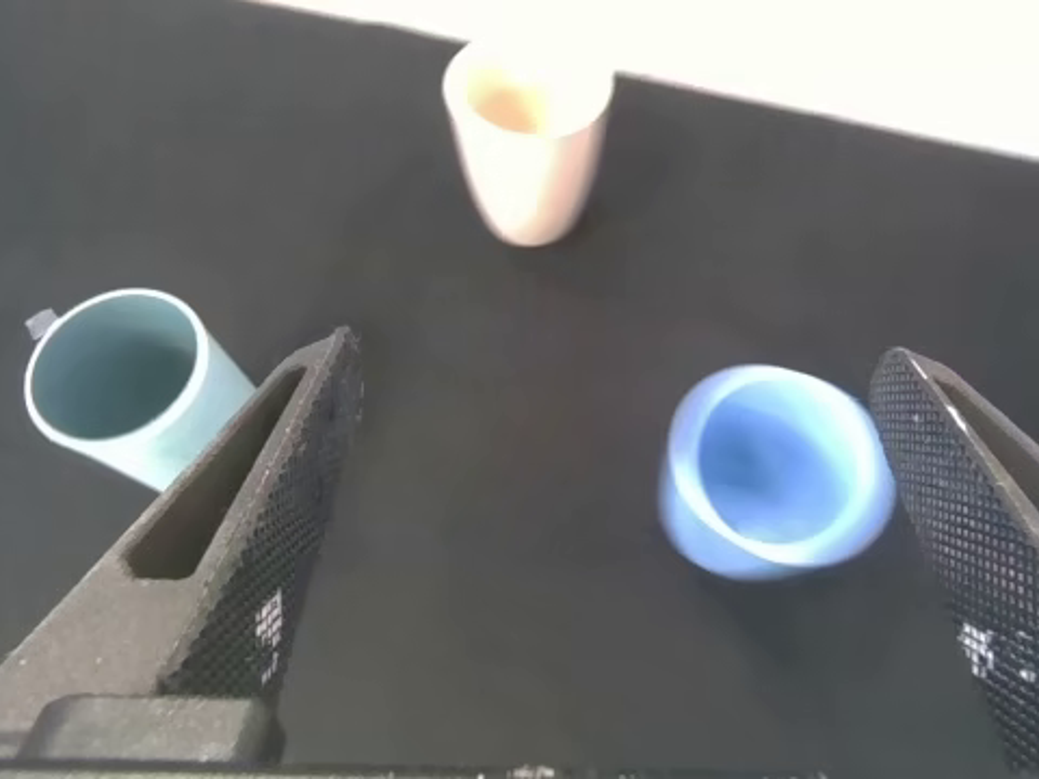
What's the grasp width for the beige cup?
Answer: That'd be about 2.9 inches.
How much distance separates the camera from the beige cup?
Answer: It's about 15.1 inches away.
